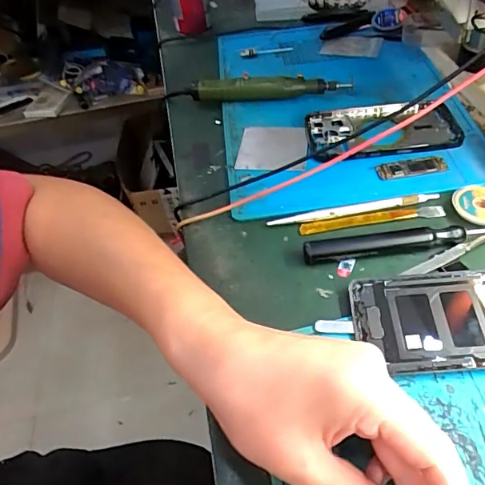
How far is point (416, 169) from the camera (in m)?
0.411
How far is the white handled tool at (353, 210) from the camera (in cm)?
37.8
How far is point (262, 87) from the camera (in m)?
0.494
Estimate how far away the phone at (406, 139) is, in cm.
45.2
